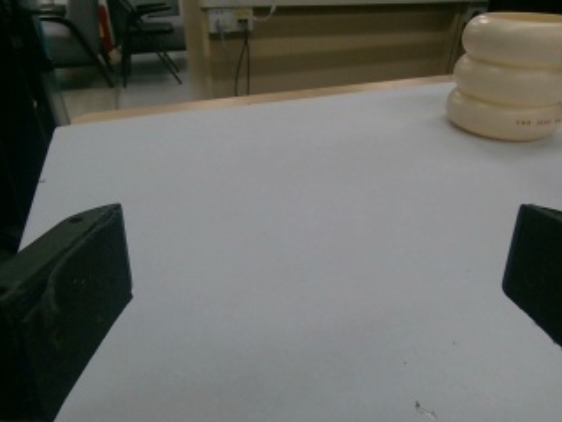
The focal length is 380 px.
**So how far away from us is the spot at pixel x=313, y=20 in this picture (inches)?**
61.5

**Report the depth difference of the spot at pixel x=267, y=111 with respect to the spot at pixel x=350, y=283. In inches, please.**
9.0

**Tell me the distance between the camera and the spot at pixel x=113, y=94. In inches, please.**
115.1

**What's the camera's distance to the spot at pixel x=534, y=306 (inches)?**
3.6

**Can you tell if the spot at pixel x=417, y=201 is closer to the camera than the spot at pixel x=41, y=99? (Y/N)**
Y

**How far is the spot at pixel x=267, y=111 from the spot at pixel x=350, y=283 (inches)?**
10.9

